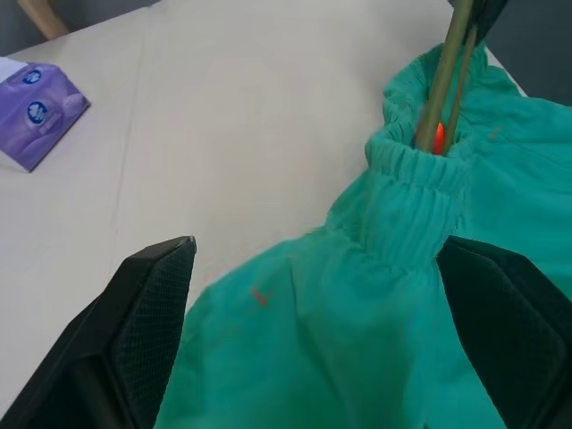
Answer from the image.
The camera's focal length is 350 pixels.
Figure out whether the spot at pixel (480, 298) or the spot at pixel (315, 116) is nearer the camera.

The spot at pixel (480, 298).

How much farther than the spot at pixel (559, 299) is the spot at pixel (303, 150) from the camera?

240mm.

The spot at pixel (5, 154) — depth?

385mm.

What's the camera depth reading for the spot at pixel (121, 228)?

317mm.

From the camera, how far is the spot at pixel (144, 182)?

344mm.

Judging from the image, how far is the spot at pixel (303, 150) from the spot at pixel (315, 116)?

43mm.

